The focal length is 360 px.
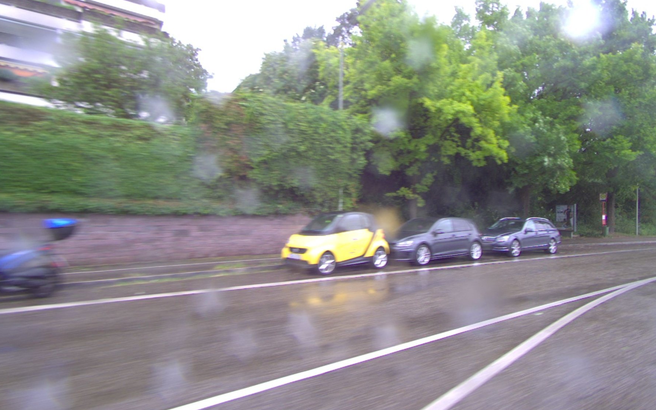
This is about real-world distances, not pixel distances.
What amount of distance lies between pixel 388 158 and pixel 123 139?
10.7 meters

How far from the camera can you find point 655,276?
8560mm

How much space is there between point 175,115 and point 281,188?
166 inches

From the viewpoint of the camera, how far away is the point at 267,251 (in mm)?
11958

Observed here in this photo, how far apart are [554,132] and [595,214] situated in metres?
20.0

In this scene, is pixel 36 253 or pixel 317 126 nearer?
pixel 36 253

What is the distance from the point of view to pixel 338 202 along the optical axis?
13985 millimetres

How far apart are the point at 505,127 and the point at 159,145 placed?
1453cm

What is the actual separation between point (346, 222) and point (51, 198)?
7345 mm

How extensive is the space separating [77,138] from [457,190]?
2233cm

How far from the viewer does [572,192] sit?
34.2m

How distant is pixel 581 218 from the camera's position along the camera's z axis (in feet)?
106

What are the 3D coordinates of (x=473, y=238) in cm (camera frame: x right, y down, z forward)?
(489, 109, 1209)

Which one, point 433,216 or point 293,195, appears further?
point 433,216

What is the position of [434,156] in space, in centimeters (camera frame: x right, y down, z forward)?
(661, -288, 2240)

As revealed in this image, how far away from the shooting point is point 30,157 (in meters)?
8.27

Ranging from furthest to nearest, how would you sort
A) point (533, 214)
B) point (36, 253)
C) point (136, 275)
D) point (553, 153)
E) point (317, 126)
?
point (533, 214), point (553, 153), point (317, 126), point (136, 275), point (36, 253)

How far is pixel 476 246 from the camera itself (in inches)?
486

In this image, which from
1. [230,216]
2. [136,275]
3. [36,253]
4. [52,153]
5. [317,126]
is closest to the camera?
[36,253]

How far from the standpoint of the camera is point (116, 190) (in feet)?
31.0

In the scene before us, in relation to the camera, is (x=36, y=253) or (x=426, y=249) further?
(x=426, y=249)

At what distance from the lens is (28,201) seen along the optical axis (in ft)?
27.2

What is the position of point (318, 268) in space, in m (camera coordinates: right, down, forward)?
(-0.22, 1.50, 8.88)
